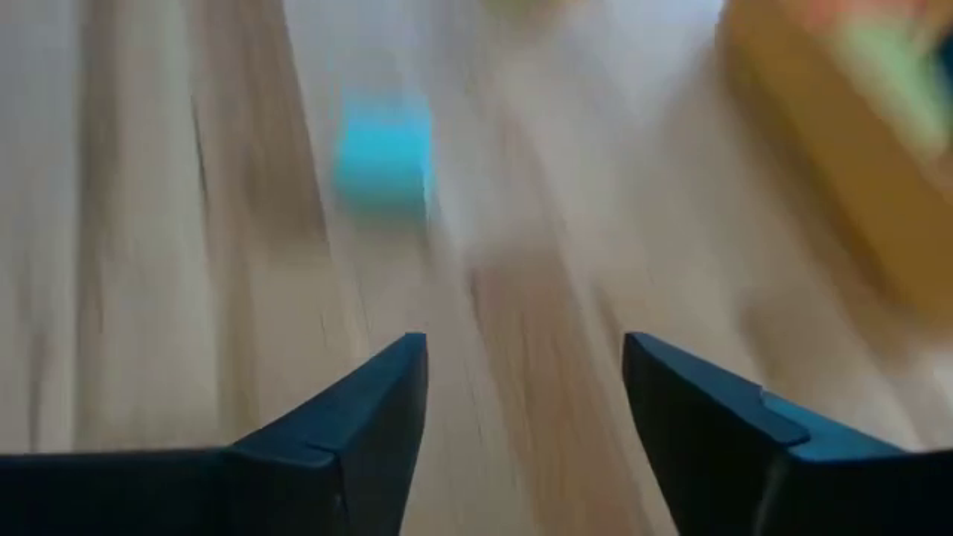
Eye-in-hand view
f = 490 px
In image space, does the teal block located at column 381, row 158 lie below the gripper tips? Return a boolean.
False.
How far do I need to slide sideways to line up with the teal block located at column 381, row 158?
About 4.5 cm left.
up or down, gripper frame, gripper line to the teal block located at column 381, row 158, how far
Moving 3.4 cm up aligns it.
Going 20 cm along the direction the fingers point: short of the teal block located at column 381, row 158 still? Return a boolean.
False
